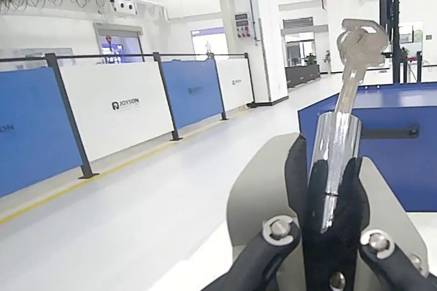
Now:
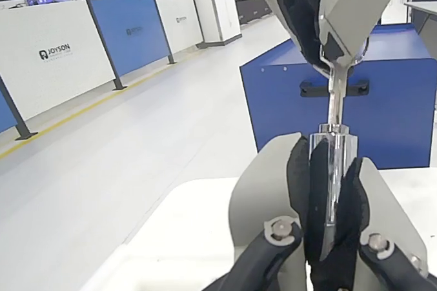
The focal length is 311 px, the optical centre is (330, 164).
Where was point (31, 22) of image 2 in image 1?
[108, 77]
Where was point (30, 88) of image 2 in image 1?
[99, 134]
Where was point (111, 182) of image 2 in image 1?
[159, 223]
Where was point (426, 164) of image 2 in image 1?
out of view
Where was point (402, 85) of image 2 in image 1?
out of view
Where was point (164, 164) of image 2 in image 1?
[209, 209]
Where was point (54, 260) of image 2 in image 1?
out of view
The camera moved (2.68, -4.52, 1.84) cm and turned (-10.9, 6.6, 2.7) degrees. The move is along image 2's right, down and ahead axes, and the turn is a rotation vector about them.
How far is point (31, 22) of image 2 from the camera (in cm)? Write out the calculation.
Match in image 1: (108, 77)
Lens distortion: too large to triangulate
Estimated depth: about 279.7 cm
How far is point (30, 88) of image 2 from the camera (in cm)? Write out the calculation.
Match in image 1: (99, 134)
Lens distortion: too large to triangulate
Estimated depth: about 282.5 cm
